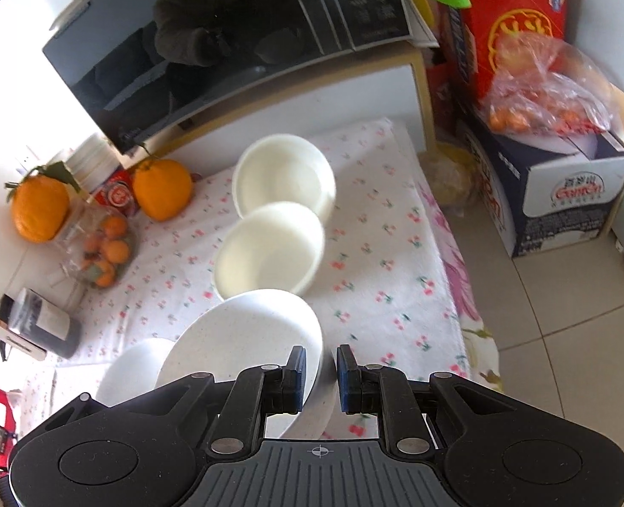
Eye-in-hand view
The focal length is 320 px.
How far does the camera sit from point column 236, row 407? Round it.
Answer: about 3 in
What depth does the camera see point column 167, row 79 at? Round it.
Answer: about 14 in
Camera-wise, point column 76, row 259 or point column 266, row 209, which is closer?
Answer: point column 266, row 209
